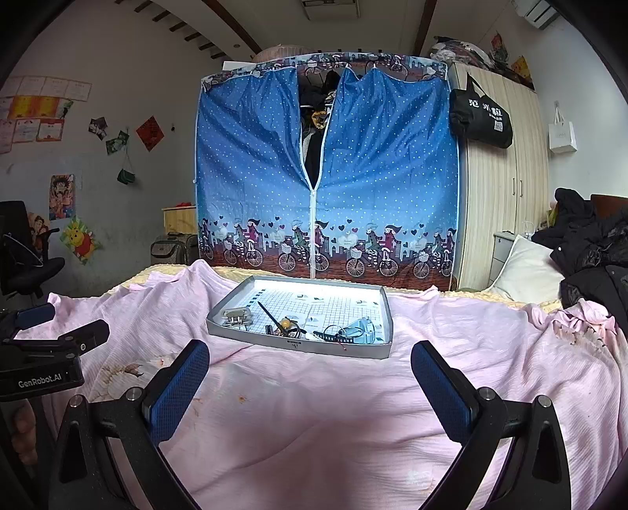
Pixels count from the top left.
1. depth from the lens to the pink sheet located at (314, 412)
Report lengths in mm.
250 mm.
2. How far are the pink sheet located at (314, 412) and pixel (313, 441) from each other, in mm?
48 mm.
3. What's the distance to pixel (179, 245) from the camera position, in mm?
1399 mm.
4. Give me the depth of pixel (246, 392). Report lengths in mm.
269 mm.
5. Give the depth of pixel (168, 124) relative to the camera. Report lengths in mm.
2081 mm.
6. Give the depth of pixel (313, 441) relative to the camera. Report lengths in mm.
202 mm.
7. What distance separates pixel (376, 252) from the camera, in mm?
1179 mm.
